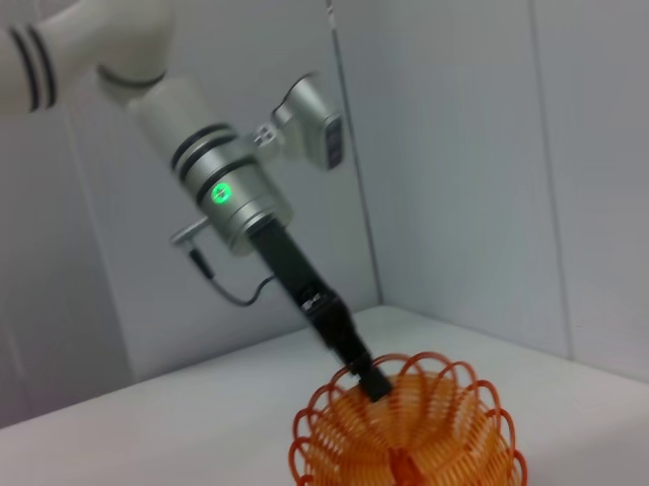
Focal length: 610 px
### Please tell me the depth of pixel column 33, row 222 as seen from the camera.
About 34.9 inches.

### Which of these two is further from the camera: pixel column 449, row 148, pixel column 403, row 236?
Pixel column 403, row 236 is the farther one.

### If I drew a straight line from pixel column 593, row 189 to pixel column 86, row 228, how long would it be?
Roughly 27.1 inches.

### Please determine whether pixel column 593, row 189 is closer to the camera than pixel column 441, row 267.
yes

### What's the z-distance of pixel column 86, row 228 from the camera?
Roughly 35.5 inches.

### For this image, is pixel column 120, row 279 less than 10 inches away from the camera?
no

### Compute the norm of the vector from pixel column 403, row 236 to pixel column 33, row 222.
About 20.7 inches.

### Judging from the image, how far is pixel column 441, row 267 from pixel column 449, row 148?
That's roughly 6.5 inches.

